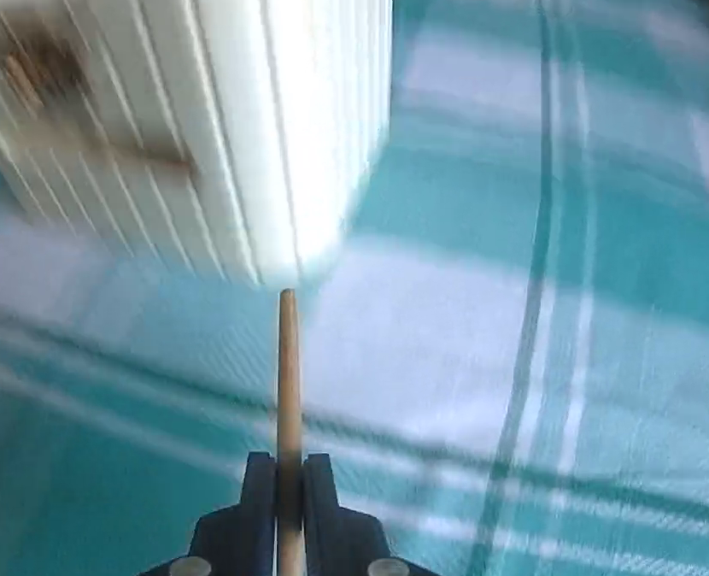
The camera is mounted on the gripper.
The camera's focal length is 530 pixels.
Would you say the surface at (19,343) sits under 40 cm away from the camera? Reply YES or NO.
YES.

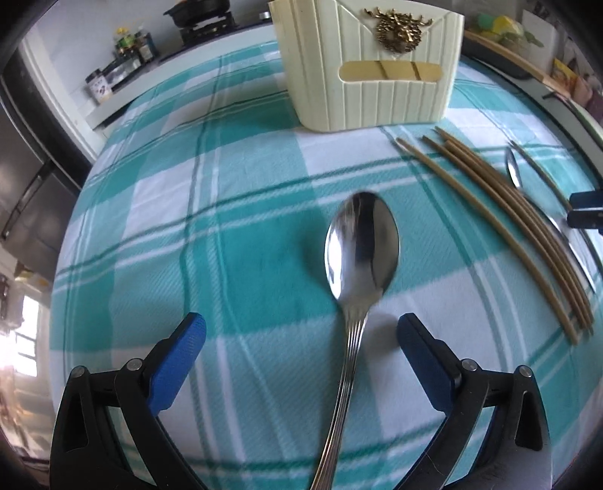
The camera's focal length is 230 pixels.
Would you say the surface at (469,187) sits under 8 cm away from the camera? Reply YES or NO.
NO.

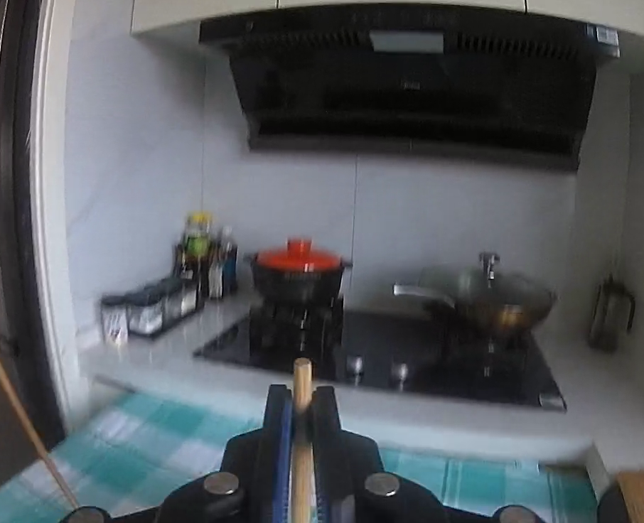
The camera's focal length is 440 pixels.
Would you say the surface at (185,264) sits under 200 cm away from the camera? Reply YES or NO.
YES.

